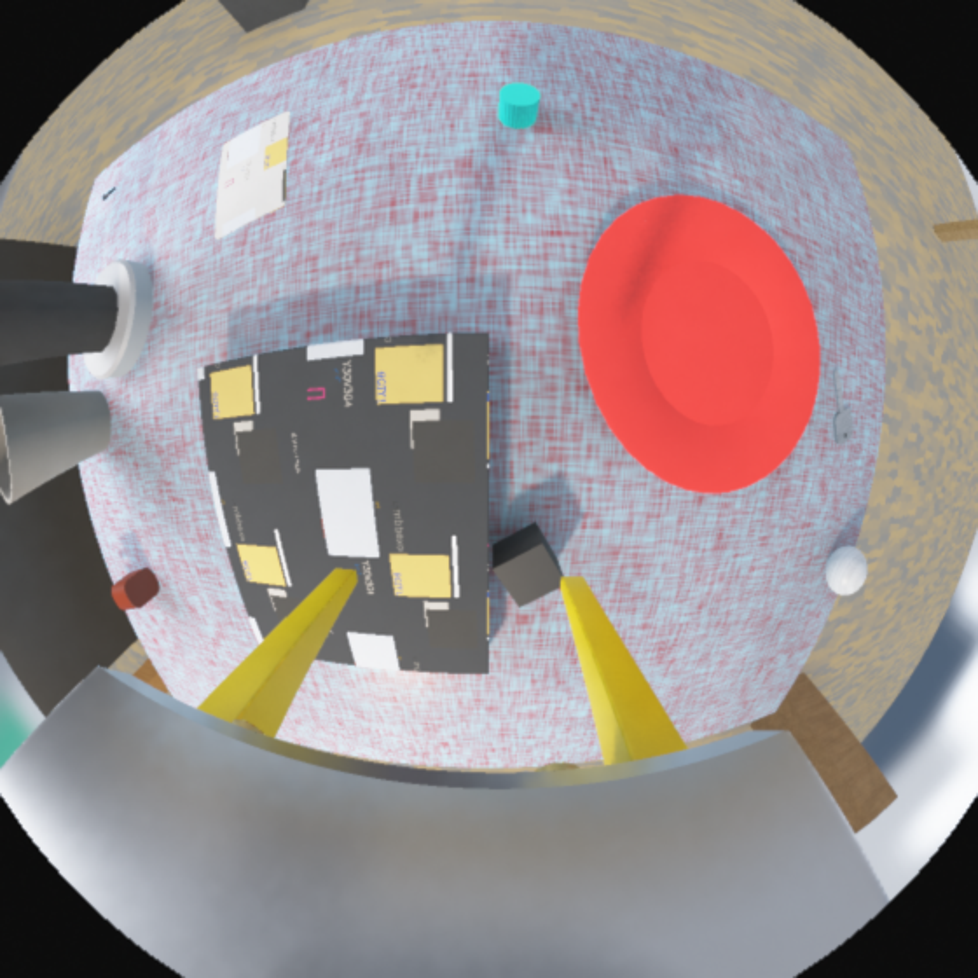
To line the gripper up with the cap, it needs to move 0.9 inches to the right.
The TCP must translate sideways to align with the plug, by 10.9 inches to the left.
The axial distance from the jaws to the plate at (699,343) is 3.1 inches.
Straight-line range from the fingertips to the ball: 11.5 inches.
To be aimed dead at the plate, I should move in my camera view up.
